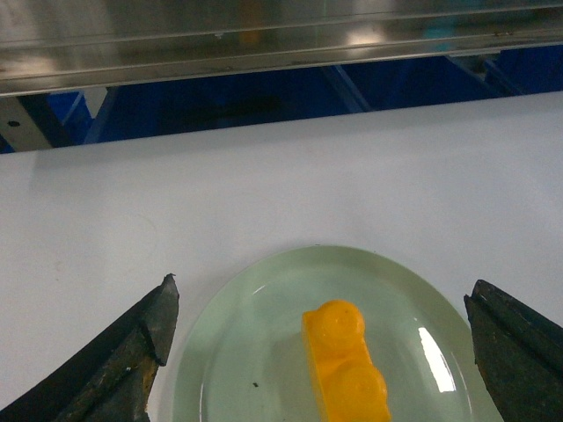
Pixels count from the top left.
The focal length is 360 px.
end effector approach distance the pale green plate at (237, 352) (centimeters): 7.2
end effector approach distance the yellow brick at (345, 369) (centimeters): 3.3
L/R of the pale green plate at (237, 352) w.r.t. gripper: left
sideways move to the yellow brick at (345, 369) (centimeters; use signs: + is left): -1.9
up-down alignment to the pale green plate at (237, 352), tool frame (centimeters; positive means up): -11.3
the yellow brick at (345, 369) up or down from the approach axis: down
